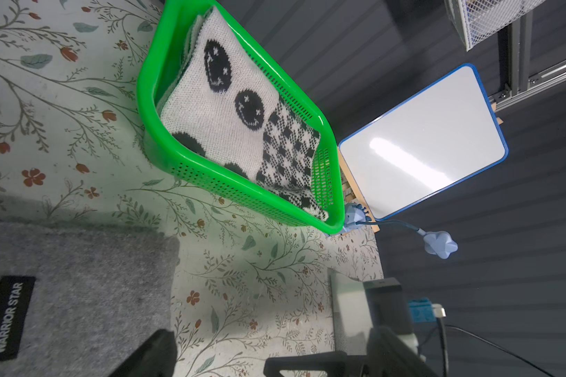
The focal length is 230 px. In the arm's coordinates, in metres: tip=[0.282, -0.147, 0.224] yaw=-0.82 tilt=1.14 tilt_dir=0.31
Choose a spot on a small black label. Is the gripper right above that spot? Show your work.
Small black label: at (0, 344)
Where the gripper would land: (123, 342)
Error right in the image ≈ -0.083 m
Error up in the image ≈ -0.001 m
Image right, in the arm's axes = (cos(yaw), sin(yaw)) = (cos(-0.82), sin(-0.82)) = (0.682, -0.731)
Image up, in the arm's axes = (-sin(yaw), cos(yaw)) = (0.731, 0.682)
Move = error right · image right + error up · image up = -0.083 · (0.682, -0.731) + (-0.001) · (0.731, 0.682) = (-0.057, 0.060) m
Goal = tip + move = (0.282, -0.147) + (-0.057, 0.060) = (0.225, -0.087) m
Distance to move = √((-0.057)² + 0.060²) = 0.083 m
Lined up (within 0.02 m)? 0.083 ≥ 0.02, so no
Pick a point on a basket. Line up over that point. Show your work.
Basket: at (169, 155)
Where the gripper would land: (123, 342)
Error right in the image ≈ -0.025 m, ignoring height (the point only appears right of the landing spot because of the viewpoint)
Error up in the image ≈ 0.149 m
Image right, in the arm's axes = (cos(yaw), sin(yaw)) = (cos(-0.82), sin(-0.82)) = (0.682, -0.731)
Image up, in the arm's axes = (-sin(yaw), cos(yaw)) = (0.731, 0.682)
Move = error right · image right + error up · image up = -0.025 · (0.682, -0.731) + 0.149 · (0.731, 0.682) = (0.092, 0.120) m
Goal = tip + move = (0.282, -0.147) + (0.092, 0.120) = (0.374, -0.027) m
Distance to move = √(0.092² + 0.120²) = 0.151 m
Already lined up (within 0.02 m)? 0.151 ≥ 0.02, so no
